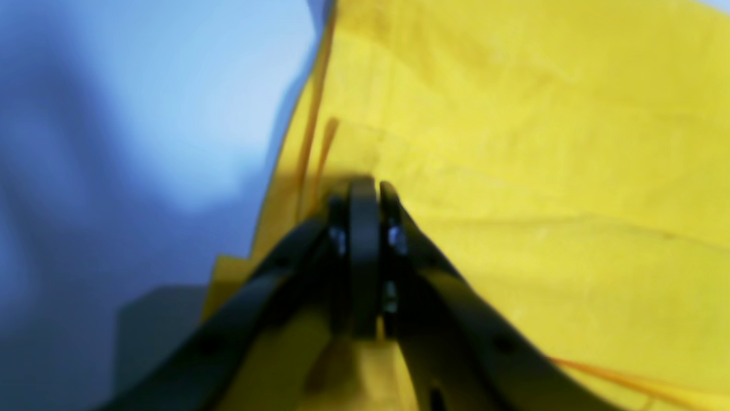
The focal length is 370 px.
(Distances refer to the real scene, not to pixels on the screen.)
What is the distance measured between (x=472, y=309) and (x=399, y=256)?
24 mm

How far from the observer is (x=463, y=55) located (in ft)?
0.46

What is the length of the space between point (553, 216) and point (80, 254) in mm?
175

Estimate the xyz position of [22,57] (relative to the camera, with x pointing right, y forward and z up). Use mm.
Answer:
(-124, 131, 54)

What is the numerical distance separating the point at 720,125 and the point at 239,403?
194mm

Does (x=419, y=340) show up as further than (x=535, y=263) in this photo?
No

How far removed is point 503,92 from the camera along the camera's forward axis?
0.14 metres

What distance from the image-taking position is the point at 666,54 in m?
0.15

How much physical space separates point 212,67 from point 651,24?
6.55 inches

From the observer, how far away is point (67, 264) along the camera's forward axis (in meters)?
0.13

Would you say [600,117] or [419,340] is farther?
[600,117]

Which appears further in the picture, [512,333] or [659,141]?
[659,141]

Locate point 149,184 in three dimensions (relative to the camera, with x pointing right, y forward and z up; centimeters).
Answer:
(-7.6, 12.9, 0.7)

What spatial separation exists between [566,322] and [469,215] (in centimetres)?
5.7

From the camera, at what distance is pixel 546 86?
0.478ft

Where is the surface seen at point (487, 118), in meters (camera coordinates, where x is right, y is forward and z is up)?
(0.047, 0.143, 0.033)

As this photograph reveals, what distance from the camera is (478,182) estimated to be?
14.1 centimetres

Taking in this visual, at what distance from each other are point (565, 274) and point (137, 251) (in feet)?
0.52

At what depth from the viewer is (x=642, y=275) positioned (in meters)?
0.15

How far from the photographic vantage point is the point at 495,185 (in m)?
0.14

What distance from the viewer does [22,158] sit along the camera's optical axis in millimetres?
131
